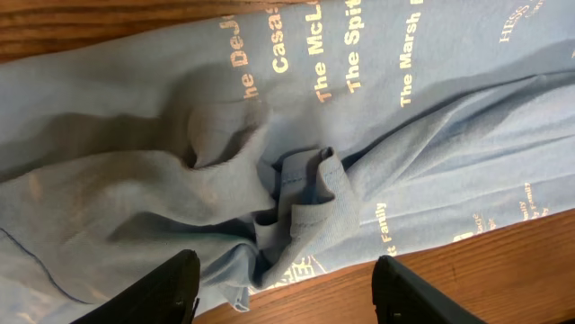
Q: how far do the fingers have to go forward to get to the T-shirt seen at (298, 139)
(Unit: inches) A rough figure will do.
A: 4 in.
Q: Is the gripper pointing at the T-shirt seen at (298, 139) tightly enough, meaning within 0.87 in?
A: yes
